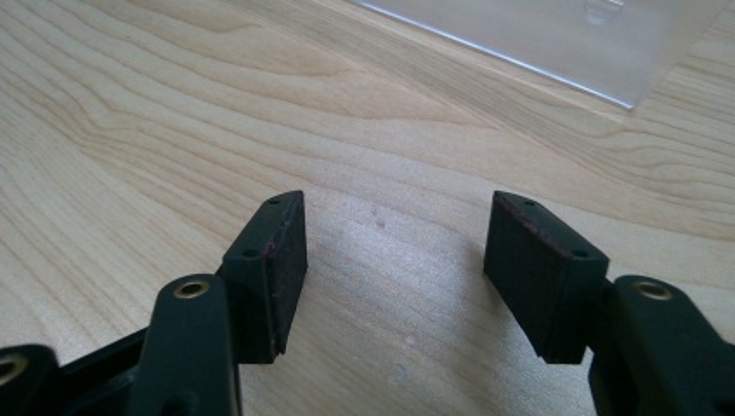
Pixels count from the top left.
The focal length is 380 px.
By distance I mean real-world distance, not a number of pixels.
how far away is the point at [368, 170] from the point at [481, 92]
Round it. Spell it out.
two inches
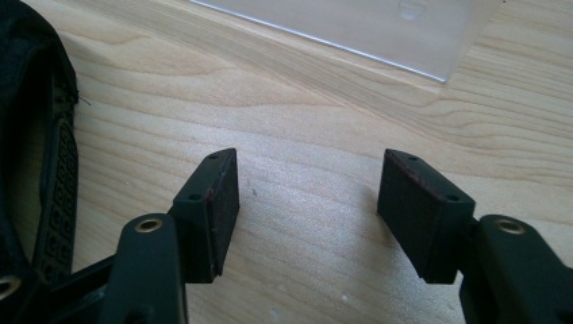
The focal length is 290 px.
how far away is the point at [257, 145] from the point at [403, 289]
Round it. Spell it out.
three inches
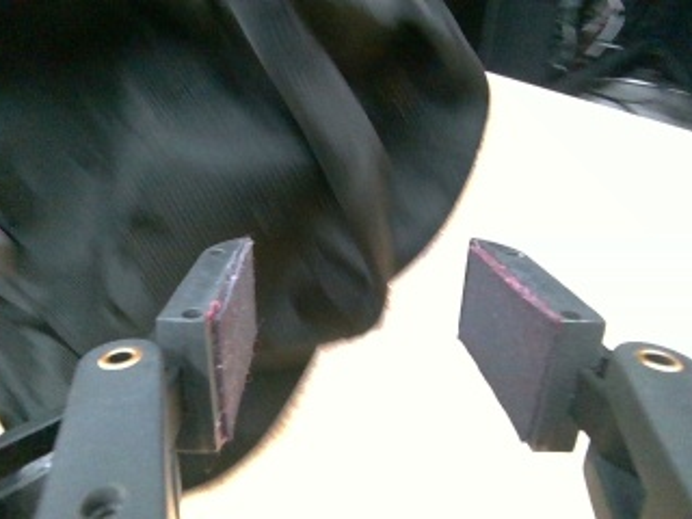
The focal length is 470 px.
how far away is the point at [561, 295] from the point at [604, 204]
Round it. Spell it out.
twelve inches
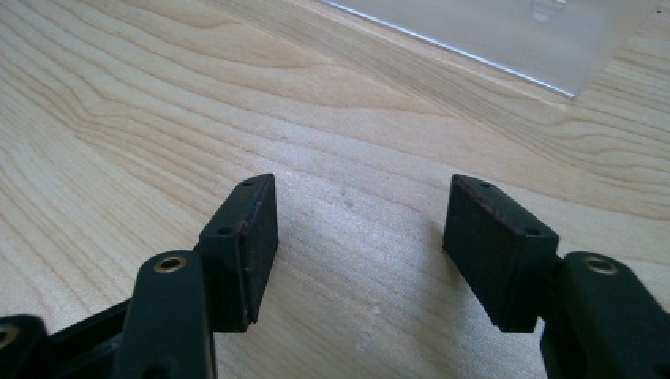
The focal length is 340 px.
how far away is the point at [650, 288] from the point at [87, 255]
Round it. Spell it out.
seven inches
